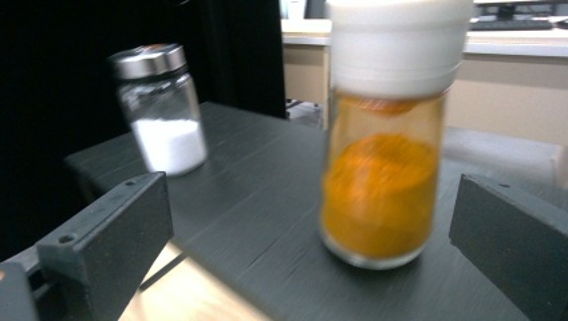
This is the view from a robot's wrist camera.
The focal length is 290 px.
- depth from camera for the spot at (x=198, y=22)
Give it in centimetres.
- Around 93.3 centimetres
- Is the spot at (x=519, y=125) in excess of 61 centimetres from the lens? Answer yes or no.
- Yes
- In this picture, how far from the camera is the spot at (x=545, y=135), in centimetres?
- Around 131.2 centimetres
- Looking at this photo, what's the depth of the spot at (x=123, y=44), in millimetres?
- Around 746 millimetres
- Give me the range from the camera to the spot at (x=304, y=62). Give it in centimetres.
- Around 174.7 centimetres
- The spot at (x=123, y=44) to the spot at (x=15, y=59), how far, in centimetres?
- Around 23.2 centimetres
